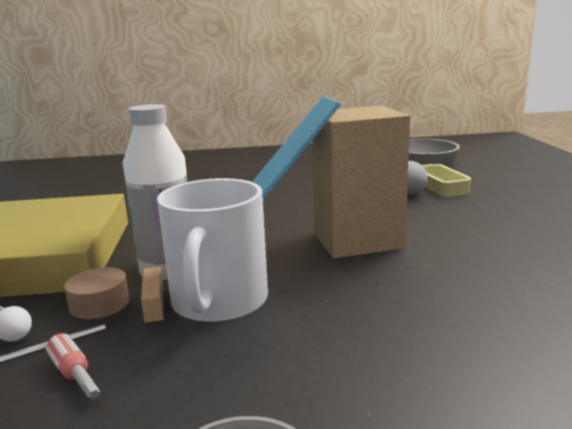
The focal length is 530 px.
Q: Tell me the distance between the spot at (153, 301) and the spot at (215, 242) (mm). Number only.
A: 71
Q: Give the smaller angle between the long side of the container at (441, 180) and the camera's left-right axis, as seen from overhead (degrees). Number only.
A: 74
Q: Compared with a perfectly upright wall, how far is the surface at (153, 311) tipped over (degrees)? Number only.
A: 0
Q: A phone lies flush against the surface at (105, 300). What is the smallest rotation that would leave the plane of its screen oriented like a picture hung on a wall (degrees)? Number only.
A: 0
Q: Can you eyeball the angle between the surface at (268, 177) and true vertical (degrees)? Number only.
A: 43
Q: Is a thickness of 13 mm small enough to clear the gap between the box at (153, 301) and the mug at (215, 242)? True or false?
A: false
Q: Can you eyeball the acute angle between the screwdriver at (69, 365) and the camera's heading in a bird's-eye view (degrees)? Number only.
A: 38
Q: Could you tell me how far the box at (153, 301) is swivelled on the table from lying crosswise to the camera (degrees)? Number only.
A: 77
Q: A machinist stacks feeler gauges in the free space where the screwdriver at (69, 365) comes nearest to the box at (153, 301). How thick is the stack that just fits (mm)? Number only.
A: 54
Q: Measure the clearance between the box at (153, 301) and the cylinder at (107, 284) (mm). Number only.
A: 14
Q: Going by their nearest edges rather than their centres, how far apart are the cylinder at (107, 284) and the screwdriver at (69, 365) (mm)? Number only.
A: 42
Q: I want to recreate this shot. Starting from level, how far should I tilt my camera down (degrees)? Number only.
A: 20
